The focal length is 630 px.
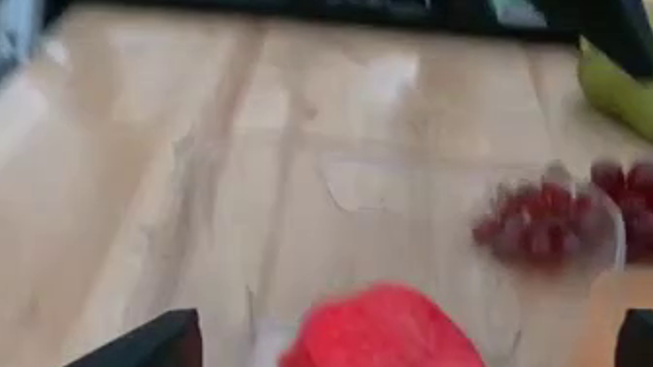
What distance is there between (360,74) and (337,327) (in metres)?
0.32

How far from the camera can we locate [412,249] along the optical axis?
0.37m

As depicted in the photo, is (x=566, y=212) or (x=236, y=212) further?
(x=236, y=212)

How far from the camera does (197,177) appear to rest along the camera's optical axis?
16.02 inches

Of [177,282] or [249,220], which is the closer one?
[177,282]

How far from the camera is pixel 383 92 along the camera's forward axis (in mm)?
501

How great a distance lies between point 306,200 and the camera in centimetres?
39.5

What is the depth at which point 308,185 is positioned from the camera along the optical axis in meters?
0.41

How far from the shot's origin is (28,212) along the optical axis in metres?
0.37

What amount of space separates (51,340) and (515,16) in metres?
0.46

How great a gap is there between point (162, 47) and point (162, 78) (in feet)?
0.17

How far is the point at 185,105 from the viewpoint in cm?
47.1

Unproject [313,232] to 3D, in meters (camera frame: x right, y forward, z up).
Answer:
(-0.007, 0.374, -0.029)

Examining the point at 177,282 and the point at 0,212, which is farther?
the point at 0,212

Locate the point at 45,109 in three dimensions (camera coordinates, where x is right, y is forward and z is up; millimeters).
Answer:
(-200, 458, 52)

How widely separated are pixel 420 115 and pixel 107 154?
22.5 centimetres

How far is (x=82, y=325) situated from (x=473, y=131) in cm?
29.7

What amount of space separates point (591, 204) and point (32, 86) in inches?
15.74

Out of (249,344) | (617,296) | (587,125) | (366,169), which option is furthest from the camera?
(587,125)

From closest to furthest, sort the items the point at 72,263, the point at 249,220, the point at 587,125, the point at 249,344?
the point at 249,344
the point at 72,263
the point at 249,220
the point at 587,125

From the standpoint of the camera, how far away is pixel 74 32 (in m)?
0.55

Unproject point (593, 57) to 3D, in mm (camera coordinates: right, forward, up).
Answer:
(204, 478, 96)

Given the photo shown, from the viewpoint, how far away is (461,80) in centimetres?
52.1
